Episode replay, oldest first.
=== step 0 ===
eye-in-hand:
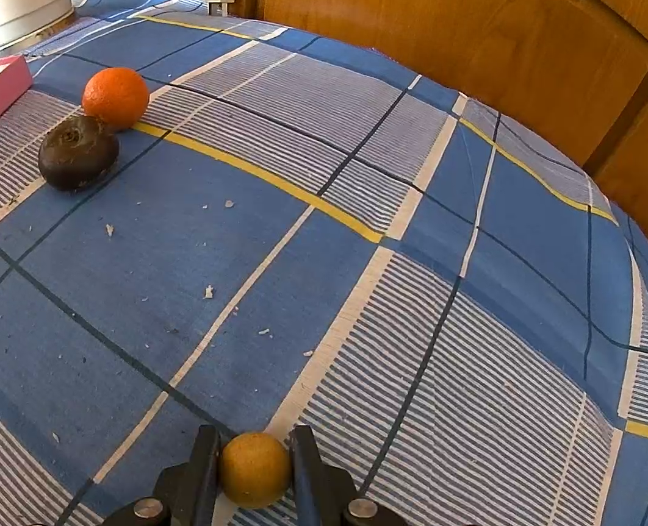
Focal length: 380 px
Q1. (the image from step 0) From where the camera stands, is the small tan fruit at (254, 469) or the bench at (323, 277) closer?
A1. small tan fruit

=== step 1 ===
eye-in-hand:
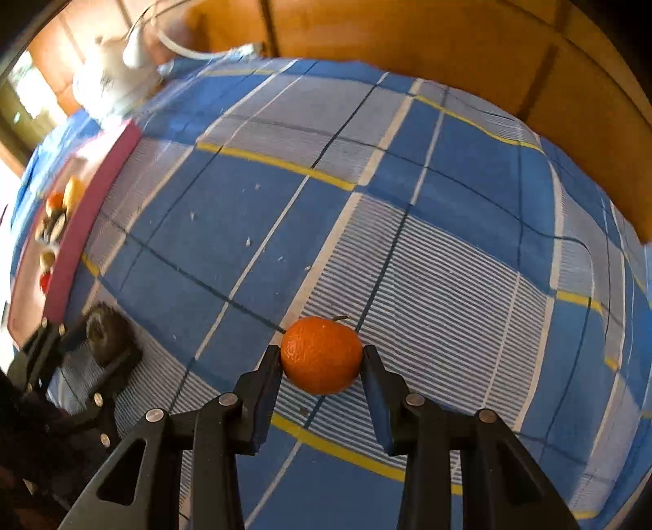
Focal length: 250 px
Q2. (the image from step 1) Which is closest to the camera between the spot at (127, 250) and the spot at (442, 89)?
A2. spot at (127, 250)

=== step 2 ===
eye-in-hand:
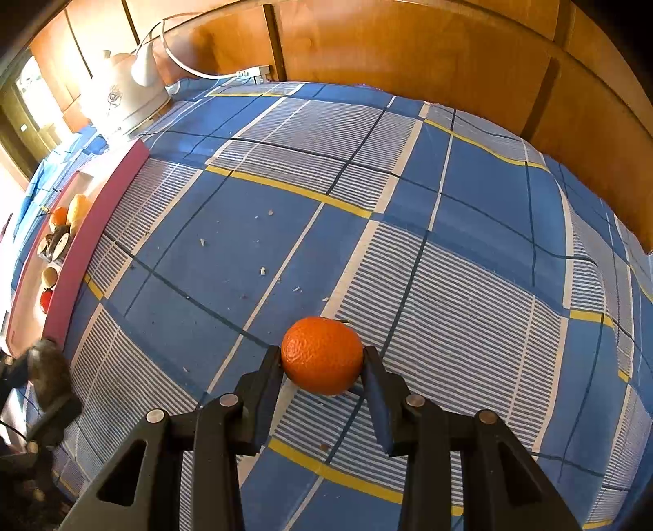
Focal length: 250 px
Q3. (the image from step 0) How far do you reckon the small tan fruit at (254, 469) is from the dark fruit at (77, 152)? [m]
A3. 0.16

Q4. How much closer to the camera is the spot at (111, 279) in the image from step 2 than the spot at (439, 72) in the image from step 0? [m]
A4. 0.16

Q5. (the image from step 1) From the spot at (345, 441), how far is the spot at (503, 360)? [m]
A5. 0.11

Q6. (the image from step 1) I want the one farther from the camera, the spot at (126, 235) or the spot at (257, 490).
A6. spot at (126, 235)

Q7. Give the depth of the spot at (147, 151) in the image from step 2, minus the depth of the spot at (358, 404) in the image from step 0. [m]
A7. 0.10

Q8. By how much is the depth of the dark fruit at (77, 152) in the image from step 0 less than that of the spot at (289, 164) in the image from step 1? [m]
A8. 0.03

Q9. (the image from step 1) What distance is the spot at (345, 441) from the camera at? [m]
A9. 0.12

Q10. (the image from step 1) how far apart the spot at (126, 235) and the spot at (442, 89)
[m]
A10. 0.38

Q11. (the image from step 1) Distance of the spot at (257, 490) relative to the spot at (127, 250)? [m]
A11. 0.21

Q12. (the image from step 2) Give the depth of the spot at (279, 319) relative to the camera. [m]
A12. 0.14

